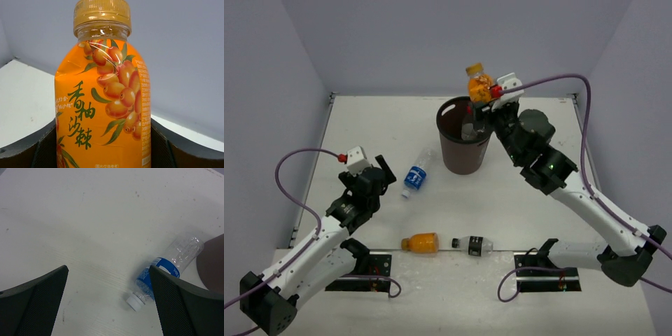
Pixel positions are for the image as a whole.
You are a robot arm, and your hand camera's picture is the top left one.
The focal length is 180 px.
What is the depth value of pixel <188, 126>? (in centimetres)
70
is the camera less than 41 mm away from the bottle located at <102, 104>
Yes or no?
no
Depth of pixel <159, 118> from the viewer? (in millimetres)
709
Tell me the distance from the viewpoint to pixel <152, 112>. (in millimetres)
732
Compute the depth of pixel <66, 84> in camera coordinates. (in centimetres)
10
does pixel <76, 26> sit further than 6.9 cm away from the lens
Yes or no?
yes
